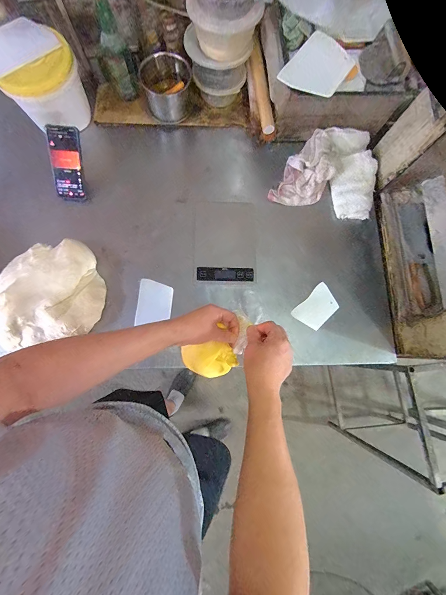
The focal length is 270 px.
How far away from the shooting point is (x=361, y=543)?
1.471 meters

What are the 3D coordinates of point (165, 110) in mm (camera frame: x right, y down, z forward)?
(-166, -537, 763)

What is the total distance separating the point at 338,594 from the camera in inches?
52.57

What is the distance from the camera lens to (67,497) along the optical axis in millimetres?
240

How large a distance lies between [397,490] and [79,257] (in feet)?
6.542

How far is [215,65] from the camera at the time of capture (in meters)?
0.692

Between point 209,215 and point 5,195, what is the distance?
0.601m

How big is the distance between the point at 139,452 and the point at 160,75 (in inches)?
35.96

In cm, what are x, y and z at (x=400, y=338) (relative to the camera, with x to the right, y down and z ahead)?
(44.4, 10.4, 66.4)

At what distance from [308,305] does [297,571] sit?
0.505 metres

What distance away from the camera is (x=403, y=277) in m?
0.683

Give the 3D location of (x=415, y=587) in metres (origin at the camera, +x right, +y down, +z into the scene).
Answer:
(1.009, 1.519, 1.394)

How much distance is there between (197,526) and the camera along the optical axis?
36.7 centimetres

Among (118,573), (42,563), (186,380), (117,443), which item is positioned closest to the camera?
(42,563)

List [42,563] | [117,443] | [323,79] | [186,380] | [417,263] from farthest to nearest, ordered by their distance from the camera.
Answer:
[186,380] > [417,263] > [323,79] > [117,443] > [42,563]

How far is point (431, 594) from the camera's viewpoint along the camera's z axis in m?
1.342

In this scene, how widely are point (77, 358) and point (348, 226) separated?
0.724 meters

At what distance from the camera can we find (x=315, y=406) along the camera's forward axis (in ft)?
4.787

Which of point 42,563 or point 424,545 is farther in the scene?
point 424,545

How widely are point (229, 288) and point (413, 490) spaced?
5.715ft

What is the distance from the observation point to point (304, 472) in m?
1.362

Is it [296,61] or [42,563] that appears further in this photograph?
[296,61]

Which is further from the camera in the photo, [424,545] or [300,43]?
[424,545]
